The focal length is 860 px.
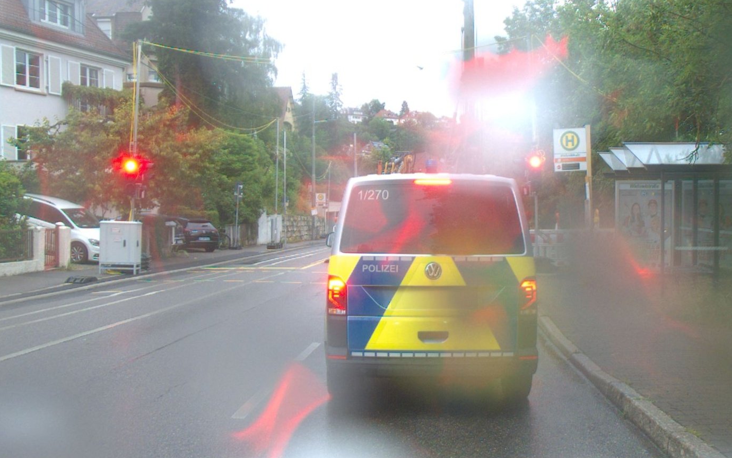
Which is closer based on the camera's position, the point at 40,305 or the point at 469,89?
the point at 40,305

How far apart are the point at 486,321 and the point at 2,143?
32242mm

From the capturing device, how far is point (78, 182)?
32583 mm

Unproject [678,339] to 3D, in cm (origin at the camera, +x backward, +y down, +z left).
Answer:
(-1046, 131, -388)

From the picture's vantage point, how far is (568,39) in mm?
33845

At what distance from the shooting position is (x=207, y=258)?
108 feet

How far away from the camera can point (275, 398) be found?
767 centimetres

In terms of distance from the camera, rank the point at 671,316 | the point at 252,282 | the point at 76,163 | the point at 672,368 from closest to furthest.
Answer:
the point at 672,368, the point at 671,316, the point at 252,282, the point at 76,163

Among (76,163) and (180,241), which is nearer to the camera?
(76,163)

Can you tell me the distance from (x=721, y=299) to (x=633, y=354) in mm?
3521

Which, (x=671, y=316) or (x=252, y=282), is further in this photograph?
(x=252, y=282)

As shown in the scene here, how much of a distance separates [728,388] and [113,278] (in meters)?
16.8

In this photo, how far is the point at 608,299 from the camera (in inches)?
614

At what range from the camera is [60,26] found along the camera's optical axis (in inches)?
1525

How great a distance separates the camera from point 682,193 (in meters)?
18.5

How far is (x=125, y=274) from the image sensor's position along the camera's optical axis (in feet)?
75.2

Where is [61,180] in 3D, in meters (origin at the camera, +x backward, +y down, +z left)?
(-30.19, -1.60, 10.49)

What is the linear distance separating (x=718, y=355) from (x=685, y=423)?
357cm

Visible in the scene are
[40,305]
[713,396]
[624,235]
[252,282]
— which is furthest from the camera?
[252,282]

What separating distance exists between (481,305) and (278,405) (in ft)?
6.03

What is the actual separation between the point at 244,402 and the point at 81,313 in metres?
7.66

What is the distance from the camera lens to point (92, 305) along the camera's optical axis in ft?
51.0

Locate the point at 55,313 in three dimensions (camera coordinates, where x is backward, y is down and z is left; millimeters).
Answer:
(-14283, 1323, 5048)
